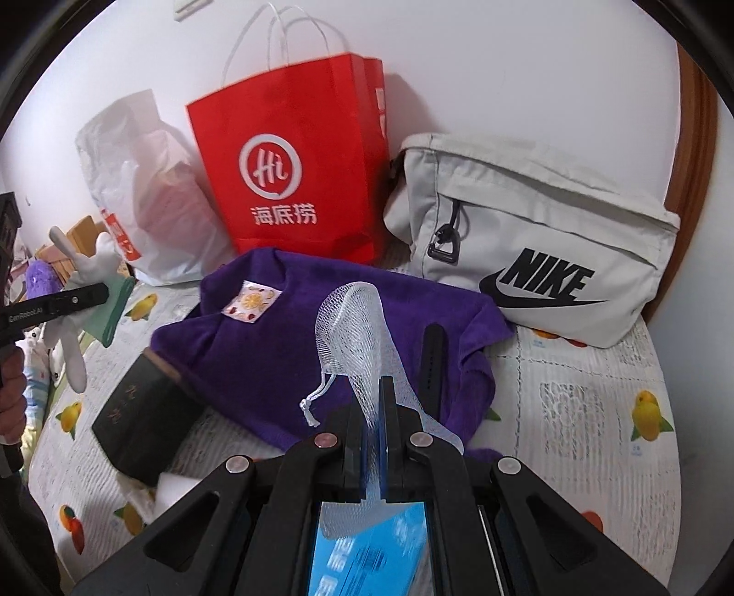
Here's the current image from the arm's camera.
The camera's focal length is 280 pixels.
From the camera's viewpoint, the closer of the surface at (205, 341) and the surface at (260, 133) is the surface at (260, 133).
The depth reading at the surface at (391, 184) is 13.5 inches.
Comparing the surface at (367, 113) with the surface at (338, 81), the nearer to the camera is the surface at (338, 81).
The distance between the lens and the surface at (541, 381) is 9.5 inches.
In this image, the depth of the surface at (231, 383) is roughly 10.2 inches.
